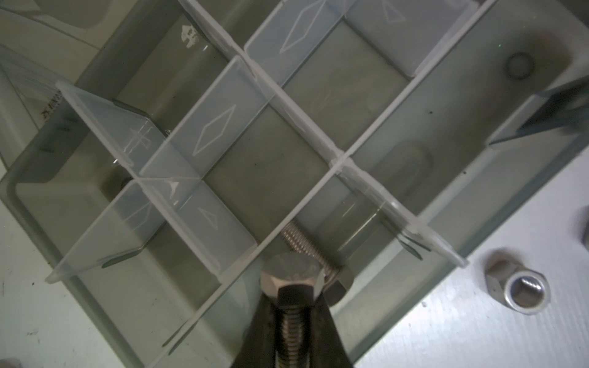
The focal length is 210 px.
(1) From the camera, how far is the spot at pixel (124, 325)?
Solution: Around 11.4 cm.
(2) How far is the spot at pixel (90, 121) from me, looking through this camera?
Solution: Around 9.8 cm.
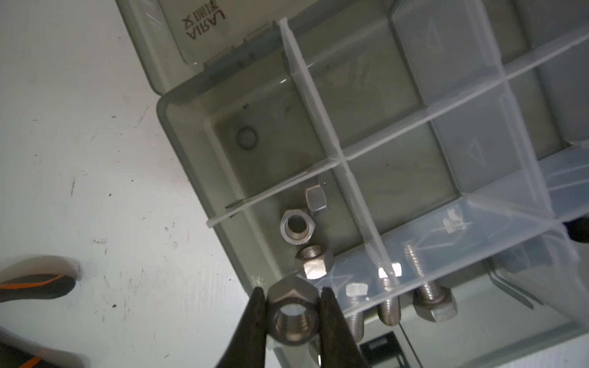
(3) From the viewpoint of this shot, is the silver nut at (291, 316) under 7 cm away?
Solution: No.
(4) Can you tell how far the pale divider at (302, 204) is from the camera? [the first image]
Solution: Around 8.5 cm.
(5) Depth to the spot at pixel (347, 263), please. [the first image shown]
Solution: Around 13.7 cm.
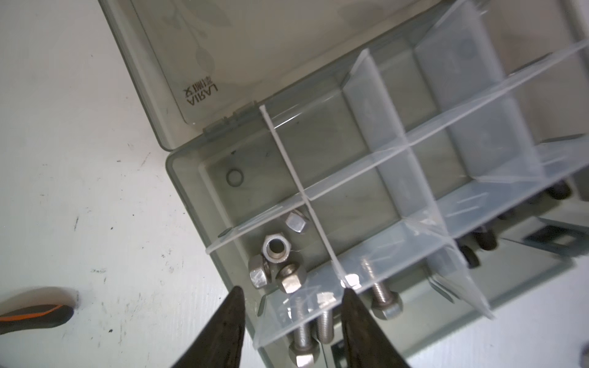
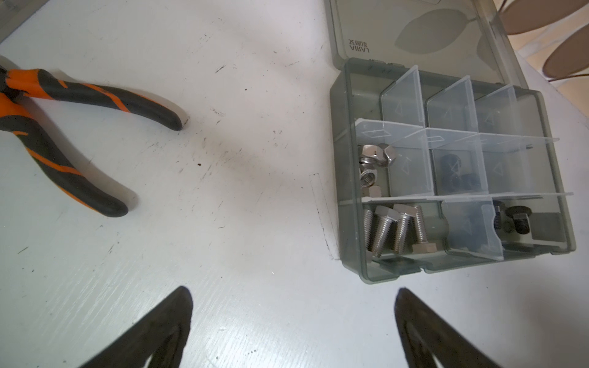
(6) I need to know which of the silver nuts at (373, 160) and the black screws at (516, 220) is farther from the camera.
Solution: The black screws.
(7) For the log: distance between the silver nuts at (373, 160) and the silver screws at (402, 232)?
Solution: Around 8.0 cm.
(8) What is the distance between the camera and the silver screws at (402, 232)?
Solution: Around 22.2 cm.
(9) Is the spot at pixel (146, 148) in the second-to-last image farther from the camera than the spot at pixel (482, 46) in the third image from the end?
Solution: Yes.
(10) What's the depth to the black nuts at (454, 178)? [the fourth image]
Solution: Around 24.2 cm.
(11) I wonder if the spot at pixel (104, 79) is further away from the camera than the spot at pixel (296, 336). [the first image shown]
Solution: Yes.
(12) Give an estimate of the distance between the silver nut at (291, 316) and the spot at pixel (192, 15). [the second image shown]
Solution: Around 16.9 cm.
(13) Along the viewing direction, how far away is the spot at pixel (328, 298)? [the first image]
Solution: Around 11.6 cm.
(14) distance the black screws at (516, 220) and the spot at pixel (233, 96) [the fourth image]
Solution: Around 39.4 cm.
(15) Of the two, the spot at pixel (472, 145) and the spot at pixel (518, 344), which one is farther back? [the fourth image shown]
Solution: The spot at pixel (518, 344).
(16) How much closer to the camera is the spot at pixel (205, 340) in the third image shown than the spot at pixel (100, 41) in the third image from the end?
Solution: 8.7 cm.
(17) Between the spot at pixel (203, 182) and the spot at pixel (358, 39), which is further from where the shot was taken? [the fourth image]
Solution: The spot at pixel (358, 39).
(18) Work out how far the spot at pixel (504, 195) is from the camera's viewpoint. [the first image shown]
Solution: Around 9.1 cm.
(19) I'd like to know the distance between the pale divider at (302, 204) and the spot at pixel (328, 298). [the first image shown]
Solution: Around 6.3 cm.
